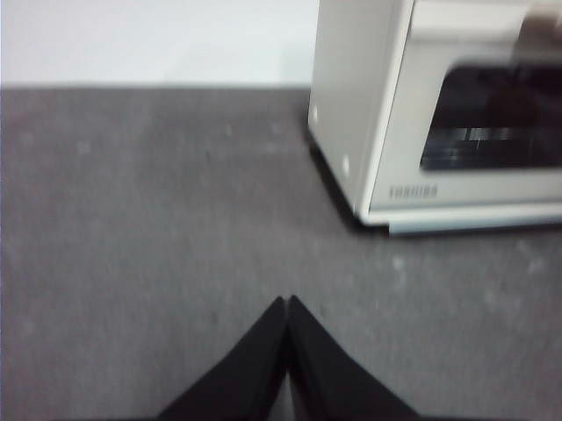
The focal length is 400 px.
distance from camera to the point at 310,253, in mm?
335

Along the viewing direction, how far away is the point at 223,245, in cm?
33.9

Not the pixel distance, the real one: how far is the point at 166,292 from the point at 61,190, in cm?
18.7

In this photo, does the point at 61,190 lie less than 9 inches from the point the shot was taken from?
Nope.

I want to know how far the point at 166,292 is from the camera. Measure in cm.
29.0

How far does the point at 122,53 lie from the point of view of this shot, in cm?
65.6

